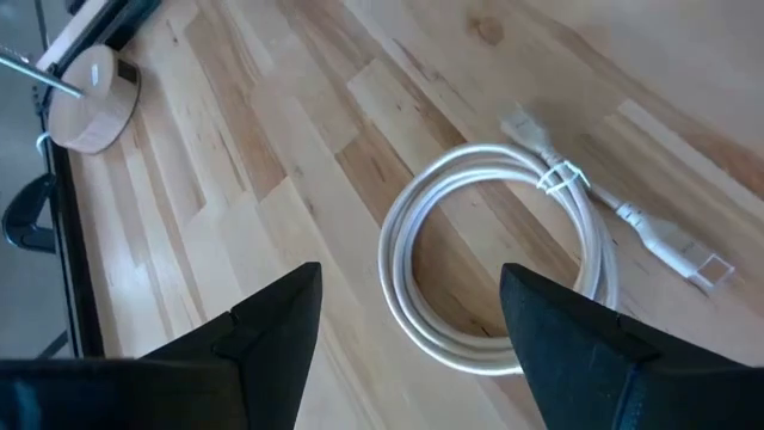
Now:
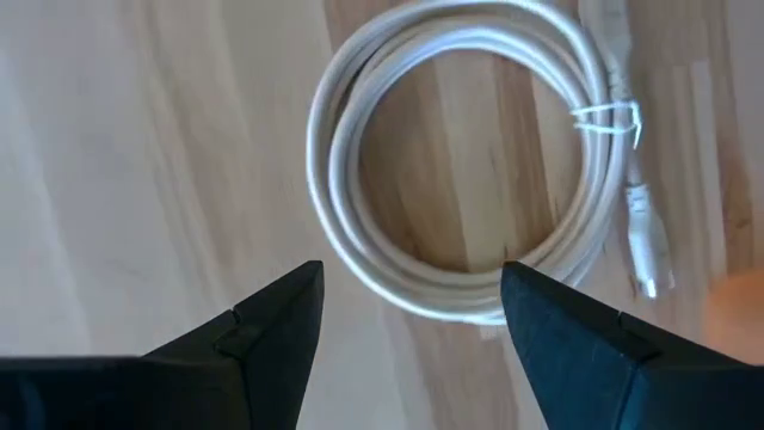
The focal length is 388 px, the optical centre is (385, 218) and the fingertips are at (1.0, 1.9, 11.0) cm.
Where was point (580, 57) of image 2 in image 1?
[515, 157]
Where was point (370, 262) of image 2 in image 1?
[441, 346]
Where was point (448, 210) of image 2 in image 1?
[490, 292]
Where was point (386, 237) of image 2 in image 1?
[448, 325]
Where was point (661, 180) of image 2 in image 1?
[655, 192]
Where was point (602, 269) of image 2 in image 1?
[650, 286]
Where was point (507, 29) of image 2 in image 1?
[472, 166]
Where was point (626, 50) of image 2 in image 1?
[543, 136]
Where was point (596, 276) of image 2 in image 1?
[648, 295]
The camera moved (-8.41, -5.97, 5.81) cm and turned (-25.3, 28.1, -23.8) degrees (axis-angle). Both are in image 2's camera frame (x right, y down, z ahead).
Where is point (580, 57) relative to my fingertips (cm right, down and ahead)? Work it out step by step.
Match in image 1: (515, 157)
Lens distortion: small
Without the rotation = (515, 157) rotated by (25.3, -28.1, 23.8) degrees = (380, -6)
Shift in x = 380 - 580 = -200 px
Pixels from centre = 380 - 385 = -5 px
Depth = (focal length × move right - pixels from centre × move ahead) / shift = (388 × (-8.41) - (-5) × 5.81) / (-200) = (-3263.08 - (-29.05)) / (-200) = -3234.03 / (-200) = 16.2 cm
Right of the camera = (x - centre x) × depth / focal length = (580 - 385) × 16.2 / 388 = 8.1 cm
Down from the camera = (y - centre y) × depth / focal length = (57 - 218) × 16.2 / 388 = -6.7 cm
Offset = (right, down, depth) - fingertips = (8.1, -6.7, 16.2) - (1.0, 1.9, 11.0) = (7.1, -8.6, 5.2) cm
Between the fingers? no
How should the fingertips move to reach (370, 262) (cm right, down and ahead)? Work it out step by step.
Match in image 1: (441, 346)
Lens distortion: small
Without the rotation = (441, 346) rotated by (25.3, -28.1, 23.8) degrees = (226, 145)
Shift in x = 226 - 370 = -144 px
Pixels from centre = 226 - 385 = -159 px
Depth = (focal length × move right - pixels from centre × move ahead) / shift = (388 × (-8.41) - (-159) × 5.81) / (-144) = (-3263.08 - (-923.79)) / (-144) = -2339.29 / (-144) = 16.2 cm
Right of the camera = (x - centre x) × depth / focal length = (370 - 385) × 16.2 / 388 = -0.6 cm
Down from the camera = (y - centre y) × depth / focal length = (262 - 218) × 16.2 / 388 = 1.8 cm
Offset = (right, down, depth) - fingertips = (-0.6, 1.8, 16.2) - (1.0, 1.9, 11.0) = (-1.6, -0.1, 5.2) cm
Between the fingers? no
